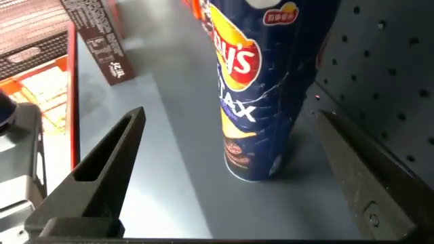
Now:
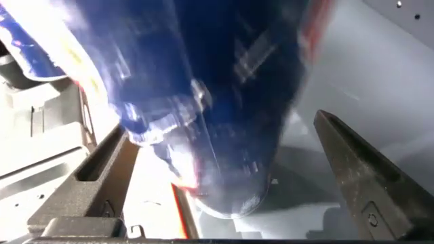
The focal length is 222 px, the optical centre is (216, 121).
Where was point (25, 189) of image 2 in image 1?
out of view
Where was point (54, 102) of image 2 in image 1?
[8, 154]
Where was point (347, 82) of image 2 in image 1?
hidden
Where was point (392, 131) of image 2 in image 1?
[273, 202]
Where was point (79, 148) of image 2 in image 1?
[24, 202]
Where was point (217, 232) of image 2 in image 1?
out of view
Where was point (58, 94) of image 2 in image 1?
[13, 145]
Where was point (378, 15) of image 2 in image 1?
hidden
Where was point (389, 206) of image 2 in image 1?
on the gripper
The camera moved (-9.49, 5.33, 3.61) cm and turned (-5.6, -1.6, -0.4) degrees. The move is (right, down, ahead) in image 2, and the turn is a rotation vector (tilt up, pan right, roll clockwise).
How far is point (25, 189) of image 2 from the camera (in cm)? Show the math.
In image 1: out of view, so can't triangulate
Estimated depth ≈ 33.6 cm
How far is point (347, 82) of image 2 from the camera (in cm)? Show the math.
In image 1: hidden, so can't triangulate
Estimated depth ≈ 23.2 cm
